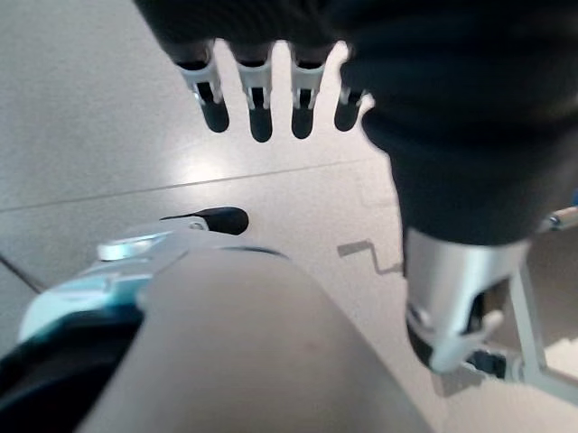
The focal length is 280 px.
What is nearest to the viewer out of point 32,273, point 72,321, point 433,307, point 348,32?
point 348,32

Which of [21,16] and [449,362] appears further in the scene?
[21,16]

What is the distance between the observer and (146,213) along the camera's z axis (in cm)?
58.0

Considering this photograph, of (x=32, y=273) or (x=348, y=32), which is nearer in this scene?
(x=348, y=32)

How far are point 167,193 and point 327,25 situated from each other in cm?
59.1

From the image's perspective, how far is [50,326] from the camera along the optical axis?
0.13 meters

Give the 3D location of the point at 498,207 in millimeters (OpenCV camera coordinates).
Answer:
(45, -6, 63)

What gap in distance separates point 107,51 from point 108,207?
326 millimetres

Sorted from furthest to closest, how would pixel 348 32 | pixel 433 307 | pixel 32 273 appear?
pixel 32 273 > pixel 433 307 > pixel 348 32

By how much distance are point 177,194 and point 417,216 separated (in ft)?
1.95

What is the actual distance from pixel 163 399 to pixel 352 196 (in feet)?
2.09

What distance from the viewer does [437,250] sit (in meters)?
0.08

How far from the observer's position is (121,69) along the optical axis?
587 mm

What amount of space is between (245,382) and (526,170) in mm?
107

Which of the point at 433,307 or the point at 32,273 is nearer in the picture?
the point at 433,307

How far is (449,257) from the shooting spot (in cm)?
7.7

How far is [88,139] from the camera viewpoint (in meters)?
0.57

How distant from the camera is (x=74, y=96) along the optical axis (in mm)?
567

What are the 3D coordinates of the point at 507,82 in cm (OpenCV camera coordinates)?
(4.0, -2.9, 5.4)

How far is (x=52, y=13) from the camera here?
0.57 meters

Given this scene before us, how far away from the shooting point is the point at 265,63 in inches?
5.58

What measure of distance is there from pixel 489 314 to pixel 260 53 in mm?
130

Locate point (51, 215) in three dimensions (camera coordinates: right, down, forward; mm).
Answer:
(-473, -34, 549)
